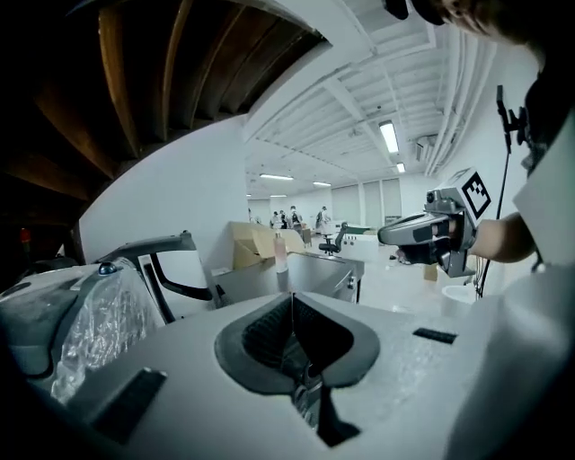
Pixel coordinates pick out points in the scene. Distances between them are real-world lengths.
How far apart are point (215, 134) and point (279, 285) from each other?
160.8 centimetres

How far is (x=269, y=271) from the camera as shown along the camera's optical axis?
27.96 inches

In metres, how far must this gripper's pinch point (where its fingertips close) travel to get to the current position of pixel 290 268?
0.646

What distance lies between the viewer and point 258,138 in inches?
86.41

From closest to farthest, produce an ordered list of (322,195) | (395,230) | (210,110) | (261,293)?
(395,230)
(261,293)
(210,110)
(322,195)

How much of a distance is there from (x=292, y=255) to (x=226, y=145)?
4.594 feet

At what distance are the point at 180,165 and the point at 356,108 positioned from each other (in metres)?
2.094

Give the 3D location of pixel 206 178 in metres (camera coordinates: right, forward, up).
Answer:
(-0.845, 1.208, 0.502)

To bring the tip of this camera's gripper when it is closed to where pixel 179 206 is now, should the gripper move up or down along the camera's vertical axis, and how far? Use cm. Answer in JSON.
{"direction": "up", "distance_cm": 25.3}

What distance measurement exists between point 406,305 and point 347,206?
4693 millimetres

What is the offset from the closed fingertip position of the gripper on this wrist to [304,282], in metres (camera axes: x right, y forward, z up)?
(0.055, 0.450, -0.184)

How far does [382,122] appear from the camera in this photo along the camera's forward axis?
1.321 metres

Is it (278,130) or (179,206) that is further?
(278,130)

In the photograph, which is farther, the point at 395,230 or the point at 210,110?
the point at 210,110

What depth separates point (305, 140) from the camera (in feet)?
7.913

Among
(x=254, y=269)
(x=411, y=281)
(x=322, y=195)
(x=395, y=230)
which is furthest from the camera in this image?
(x=322, y=195)

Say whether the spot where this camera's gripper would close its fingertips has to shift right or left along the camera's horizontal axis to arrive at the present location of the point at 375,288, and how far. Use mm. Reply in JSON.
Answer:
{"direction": "right", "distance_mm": 1531}

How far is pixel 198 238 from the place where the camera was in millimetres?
1200

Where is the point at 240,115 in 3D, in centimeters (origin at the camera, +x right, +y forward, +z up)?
(-60.8, 134.2, 139.4)

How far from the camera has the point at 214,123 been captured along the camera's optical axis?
111.8cm

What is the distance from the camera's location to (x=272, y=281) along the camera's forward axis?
594mm

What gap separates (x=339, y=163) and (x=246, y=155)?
2.667 m

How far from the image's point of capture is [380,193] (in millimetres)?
4920

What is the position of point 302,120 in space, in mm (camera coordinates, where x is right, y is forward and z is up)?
(200, 1786, 1666)

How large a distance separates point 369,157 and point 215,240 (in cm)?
405.8

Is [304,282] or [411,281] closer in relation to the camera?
[304,282]

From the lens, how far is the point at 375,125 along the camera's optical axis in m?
1.762
